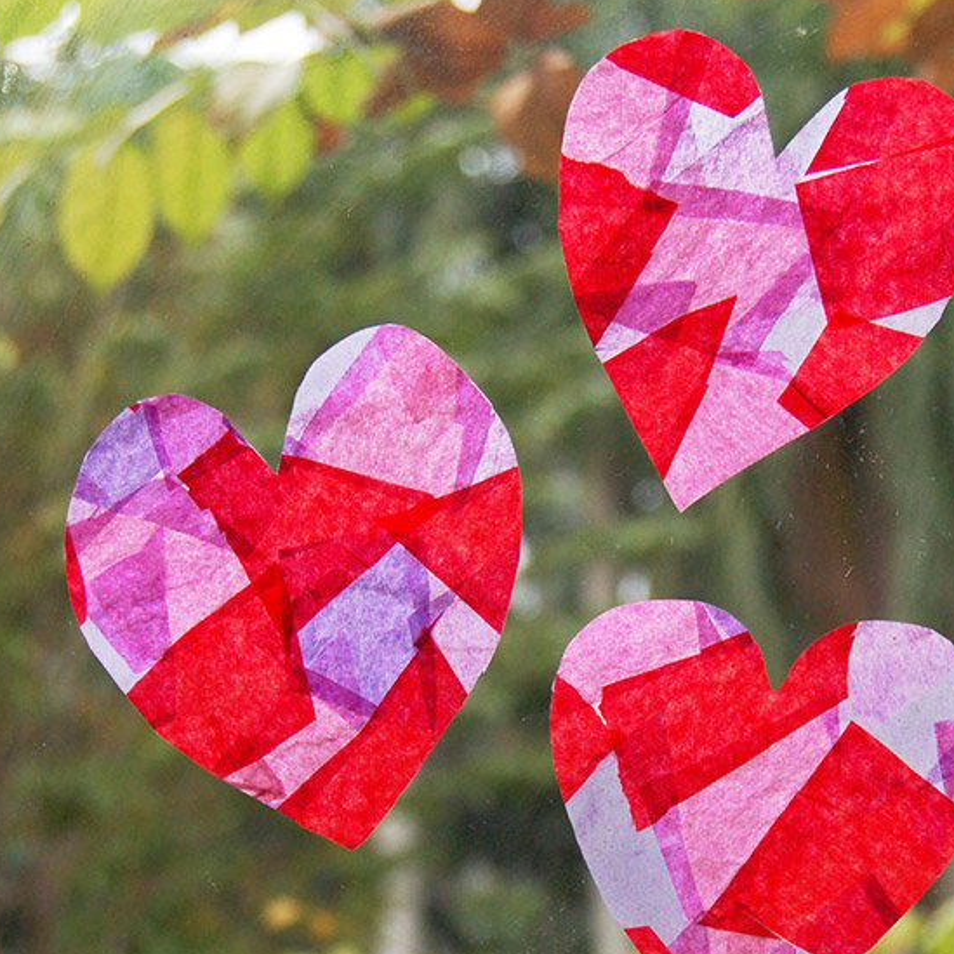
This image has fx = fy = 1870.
### Tell me the distance from the viewpoint to the green leaf seen at (106, 214). Report lengths in centimeters.
Estimated at 71.9 cm.

### Give the depth of the spot at pixel (343, 661) relative to the camera. Report lengths in centimeters.
Roughly 65.9 cm.

### please estimate depth for the spot at pixel (452, 876)
Report lengths in centimeters.
66.7 cm or so.

### Camera-to-spot at pixel (536, 75) range? Report lengths in centimeters.
65.8 cm, roughly.

### Estimate the distance from the camera to the spot at pixel (902, 685). Report lengths in centimeters.
It's roughly 60.8 cm from the lens.

### How far is the spot at pixel (536, 75) located from the green leaf seen at (106, 214)? Report lengths in centimeters.
About 18.1 cm apart.

